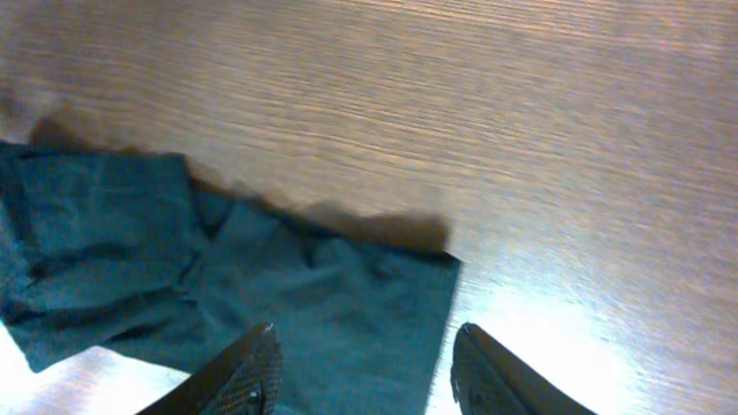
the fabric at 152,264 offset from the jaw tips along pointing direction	6.3 in
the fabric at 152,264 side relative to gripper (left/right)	Left
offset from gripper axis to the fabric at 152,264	6.3 in left, then 3.3 in down
